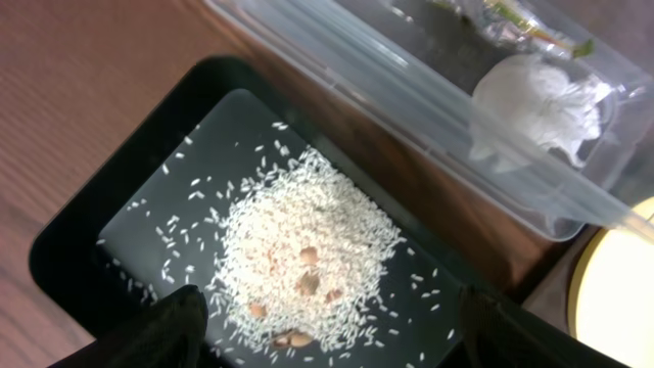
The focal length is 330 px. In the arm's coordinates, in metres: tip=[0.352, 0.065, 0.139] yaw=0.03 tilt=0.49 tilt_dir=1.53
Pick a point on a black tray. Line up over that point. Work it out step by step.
Black tray: pixel (83, 284)
Going straight down, the gripper lands at: (319, 239)
Gap right in the image ≈ -0.160 m
Gap up in the image ≈ -0.031 m
Image right, in the arm's axes = (cos(yaw), sin(yaw)) = (cos(0.03), sin(0.03)) = (1.000, 0.030)
Image up, in the arm's axes = (-sin(yaw), cos(yaw)) = (-0.030, 1.000)
Move = gap right × image right + gap up × image up = -0.160 × (1.000, 0.030) + (-0.031) × (-0.030, 1.000) = (-0.159, -0.036) m
Target = tip + move = (0.352, 0.065) + (-0.159, -0.036) = (0.193, 0.029) m
Distance to move = √((-0.159)² + (-0.036)²) = 0.163 m
Lined up before the move (within 0.02 m)? 0.163 ≥ 0.02, so no
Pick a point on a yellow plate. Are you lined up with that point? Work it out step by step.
Yellow plate: pixel (611, 287)
Going straight down, the gripper lands at: (319, 239)
Gap right in the image ≈ 0.212 m
Gap up in the image ≈ -0.032 m
Image right, in the arm's axes = (cos(yaw), sin(yaw)) = (cos(0.03), sin(0.03)) = (1.000, 0.030)
Image up, in the arm's axes = (-sin(yaw), cos(yaw)) = (-0.030, 1.000)
Move = gap right × image right + gap up × image up = 0.212 × (1.000, 0.030) + (-0.032) × (-0.030, 1.000) = (0.213, -0.026) m
Target = tip + move = (0.352, 0.065) + (0.213, -0.026) = (0.565, 0.039) m
Distance to move = √(0.213² + (-0.026)²) = 0.215 m
Lined up (within 0.02 m)? 0.215 ≥ 0.02, so no
